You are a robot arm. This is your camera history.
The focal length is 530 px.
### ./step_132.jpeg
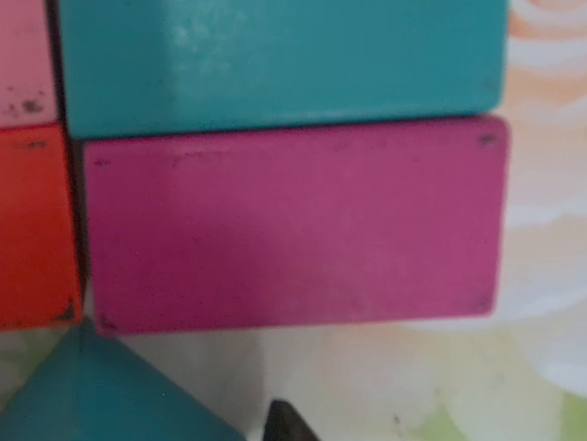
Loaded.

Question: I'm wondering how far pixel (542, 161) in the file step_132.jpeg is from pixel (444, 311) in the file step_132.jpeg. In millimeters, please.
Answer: Roughly 32 millimeters.

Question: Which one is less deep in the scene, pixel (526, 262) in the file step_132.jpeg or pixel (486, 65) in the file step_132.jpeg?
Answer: Pixel (486, 65) in the file step_132.jpeg.

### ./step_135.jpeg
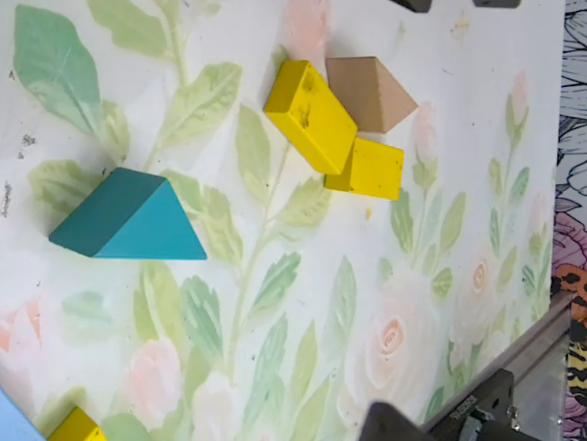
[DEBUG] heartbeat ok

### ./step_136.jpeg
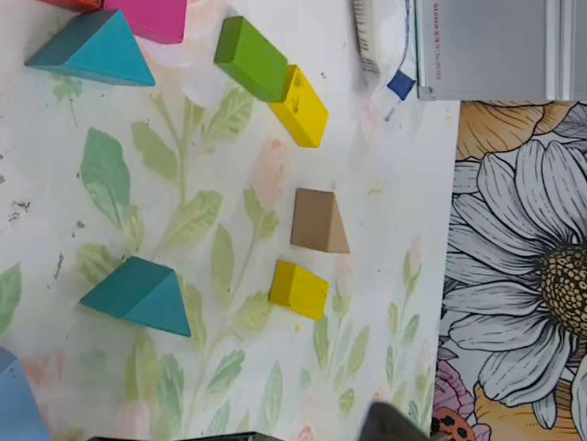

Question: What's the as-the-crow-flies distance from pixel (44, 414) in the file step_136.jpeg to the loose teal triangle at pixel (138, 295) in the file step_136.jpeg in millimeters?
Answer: Roughly 70 millimeters.

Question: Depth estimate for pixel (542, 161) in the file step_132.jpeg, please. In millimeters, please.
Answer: Roughly 111 millimeters.

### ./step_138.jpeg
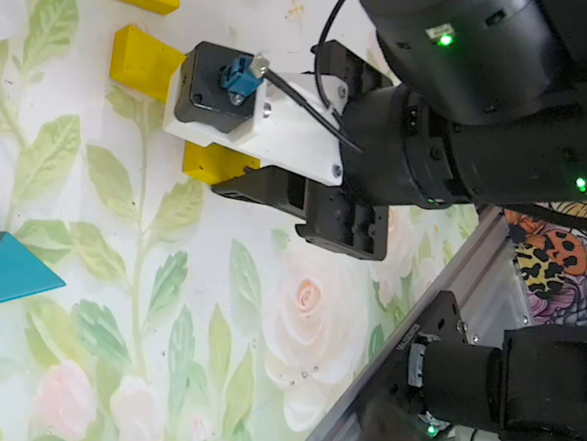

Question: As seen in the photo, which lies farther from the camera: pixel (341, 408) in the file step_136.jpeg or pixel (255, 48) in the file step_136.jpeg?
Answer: Pixel (341, 408) in the file step_136.jpeg.

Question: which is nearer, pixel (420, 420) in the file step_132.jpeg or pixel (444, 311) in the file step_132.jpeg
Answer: Pixel (444, 311) in the file step_132.jpeg.

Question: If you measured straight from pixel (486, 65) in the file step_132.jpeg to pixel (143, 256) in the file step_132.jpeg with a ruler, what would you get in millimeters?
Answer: Roughly 56 millimeters.

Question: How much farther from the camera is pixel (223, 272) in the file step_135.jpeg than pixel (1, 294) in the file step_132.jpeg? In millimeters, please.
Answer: 198 millimeters.

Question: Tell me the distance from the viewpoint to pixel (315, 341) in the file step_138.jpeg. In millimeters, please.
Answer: Roughly 454 millimeters.

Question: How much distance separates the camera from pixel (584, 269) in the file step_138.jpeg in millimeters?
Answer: Roughly 796 millimeters.

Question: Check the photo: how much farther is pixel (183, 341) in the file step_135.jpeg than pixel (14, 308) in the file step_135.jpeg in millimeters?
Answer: Roughly 77 millimeters.

